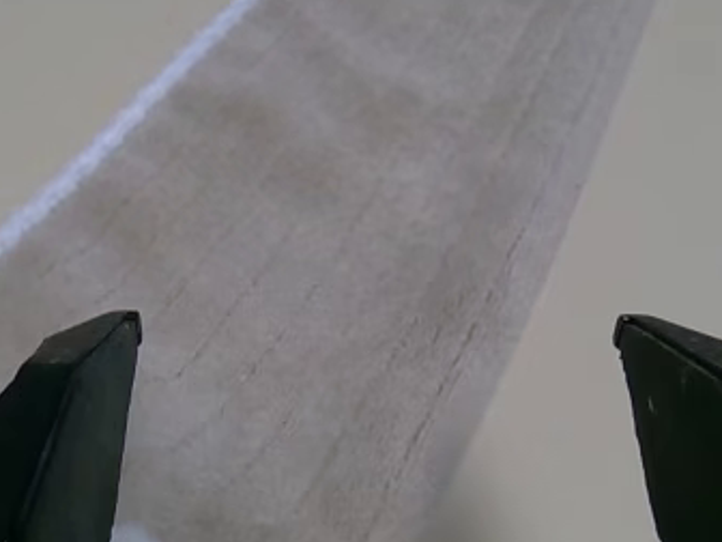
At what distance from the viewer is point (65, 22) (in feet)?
0.840

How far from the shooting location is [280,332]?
7.63 inches

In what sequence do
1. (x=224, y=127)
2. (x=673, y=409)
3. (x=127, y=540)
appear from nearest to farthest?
1. (x=673, y=409)
2. (x=127, y=540)
3. (x=224, y=127)

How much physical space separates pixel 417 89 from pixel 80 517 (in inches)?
7.04

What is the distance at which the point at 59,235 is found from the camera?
0.204m

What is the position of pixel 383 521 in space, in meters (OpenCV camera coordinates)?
(0.004, 0.050, 0.173)

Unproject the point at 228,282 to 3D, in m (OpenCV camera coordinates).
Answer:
(-0.032, 0.003, 0.201)

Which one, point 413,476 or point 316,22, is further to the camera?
point 316,22

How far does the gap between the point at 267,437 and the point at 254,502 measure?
1.4 centimetres

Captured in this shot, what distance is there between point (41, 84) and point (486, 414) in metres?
0.154

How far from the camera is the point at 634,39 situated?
27.6 centimetres

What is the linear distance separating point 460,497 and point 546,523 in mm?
18

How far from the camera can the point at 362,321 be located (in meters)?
0.197

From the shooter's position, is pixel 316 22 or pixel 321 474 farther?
pixel 316 22

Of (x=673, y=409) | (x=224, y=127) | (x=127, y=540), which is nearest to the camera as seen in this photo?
(x=673, y=409)

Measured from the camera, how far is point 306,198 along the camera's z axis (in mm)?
218

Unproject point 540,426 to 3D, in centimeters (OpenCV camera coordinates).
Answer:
(3.9, 3.4, 19.1)

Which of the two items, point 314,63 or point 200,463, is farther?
point 314,63

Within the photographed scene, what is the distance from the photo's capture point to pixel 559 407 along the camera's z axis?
194 millimetres

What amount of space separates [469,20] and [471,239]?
88mm

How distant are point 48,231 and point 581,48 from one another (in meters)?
0.169

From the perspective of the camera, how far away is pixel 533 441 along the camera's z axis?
0.188 meters

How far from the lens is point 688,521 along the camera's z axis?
0.101 m
